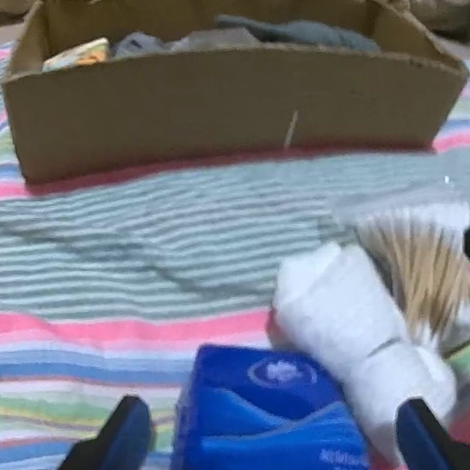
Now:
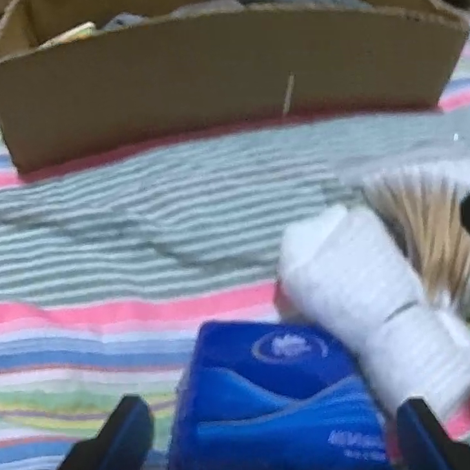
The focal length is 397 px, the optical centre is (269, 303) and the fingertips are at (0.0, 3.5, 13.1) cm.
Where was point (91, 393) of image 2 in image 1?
[92, 406]
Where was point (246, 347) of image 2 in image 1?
[242, 370]
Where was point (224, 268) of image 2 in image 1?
[221, 295]
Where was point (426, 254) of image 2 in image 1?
[410, 294]
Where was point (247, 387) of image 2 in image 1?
[245, 407]
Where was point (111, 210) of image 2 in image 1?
[116, 232]
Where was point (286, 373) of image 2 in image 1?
[280, 396]
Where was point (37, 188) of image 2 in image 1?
[45, 202]
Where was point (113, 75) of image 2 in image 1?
[128, 101]
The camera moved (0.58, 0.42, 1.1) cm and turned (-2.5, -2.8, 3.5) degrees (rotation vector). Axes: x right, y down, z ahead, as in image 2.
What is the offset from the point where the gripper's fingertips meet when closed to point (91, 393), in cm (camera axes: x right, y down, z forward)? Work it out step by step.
Same point in image 1: (92, 406)
Lens distortion: significant, but it mostly cancels in the depth
Corrected for the turn = (92, 406) rotated by (2.5, 2.8, -3.5) degrees = (122, 396)
Shift in x = 122 - 91 = 31 px
Pixels from centre = 122 - 269 = -147 px
Depth = (focal length × move right - pixels from centre × move ahead) / shift = (397 × 0.58 - (-147) × 1.1) / 31 = (230.26 - (-161.7)) / 31 = 391.96 / 31 = 12.6 cm
Right of the camera ≈ -6.2 cm
Down from the camera ≈ 3.2 cm
From the fingertips = (right, down, depth) - fingertips = (-6.2, 3.2, 12.6) - (0.0, 3.5, 13.1) = (-6.2, -0.3, -0.5) cm
Between the fingers? no
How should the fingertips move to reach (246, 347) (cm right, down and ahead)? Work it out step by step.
Same point in image 1: (242, 370)
Lens distortion: small
Corrected for the turn = (242, 370) rotated by (2.5, 2.8, -3.5) degrees = (265, 353)
Shift in x = 265 - 246 = 19 px
Pixels from centre = 265 - 269 = -4 px
Depth = (focal length × move right - pixels from centre × move ahead) / shift = (397 × 0.58 - (-4) × 1.1) / 19 = (230.26 - (-4.4)) / 19 = 234.66 / 19 = 12.4 cm
Right of the camera = (x - centre x) × depth / focal length = (246 - 269) × 12.4 / 397 = -0.7 cm
Down from the camera = (y - centre y) × depth / focal length = (347 - 303) × 12.4 / 397 = 1.4 cm
From the fingertips = (right, down, depth) - fingertips = (-0.7, 1.4, 12.4) - (0.0, 3.5, 13.1) = (-0.7, -2.1, -0.7) cm
Between the fingers? no
